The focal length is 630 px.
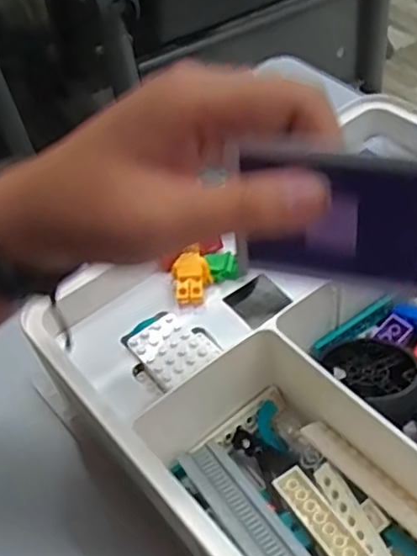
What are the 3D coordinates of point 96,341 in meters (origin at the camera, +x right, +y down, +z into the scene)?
(-0.066, 0.038, 0.370)

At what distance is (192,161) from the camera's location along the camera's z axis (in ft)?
0.70

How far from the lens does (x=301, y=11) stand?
1338mm

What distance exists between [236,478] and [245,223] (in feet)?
0.60

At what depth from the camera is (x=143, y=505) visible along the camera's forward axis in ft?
1.21

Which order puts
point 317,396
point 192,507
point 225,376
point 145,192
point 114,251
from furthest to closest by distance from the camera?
point 317,396, point 225,376, point 192,507, point 114,251, point 145,192

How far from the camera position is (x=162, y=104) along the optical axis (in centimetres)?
20.3

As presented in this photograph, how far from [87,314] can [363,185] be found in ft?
0.75

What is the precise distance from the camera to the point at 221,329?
36.6cm

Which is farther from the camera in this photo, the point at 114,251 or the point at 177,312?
the point at 177,312

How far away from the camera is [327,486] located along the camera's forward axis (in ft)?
1.02

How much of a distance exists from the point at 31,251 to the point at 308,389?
8.02 inches

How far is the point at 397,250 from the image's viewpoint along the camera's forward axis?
20.5 cm

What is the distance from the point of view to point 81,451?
39.2 centimetres

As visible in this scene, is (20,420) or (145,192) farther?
(20,420)

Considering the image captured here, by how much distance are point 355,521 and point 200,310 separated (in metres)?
0.14

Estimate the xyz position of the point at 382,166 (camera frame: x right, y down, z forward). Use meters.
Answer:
(0.051, -0.032, 0.189)

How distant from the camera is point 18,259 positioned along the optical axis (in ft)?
0.77

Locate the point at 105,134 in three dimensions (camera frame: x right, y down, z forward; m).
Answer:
(-0.033, -0.046, 0.211)

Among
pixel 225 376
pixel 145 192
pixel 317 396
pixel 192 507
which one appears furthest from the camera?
pixel 317 396

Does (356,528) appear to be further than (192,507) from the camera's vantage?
Yes

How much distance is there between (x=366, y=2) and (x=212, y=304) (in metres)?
1.22

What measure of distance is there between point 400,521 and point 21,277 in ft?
0.69
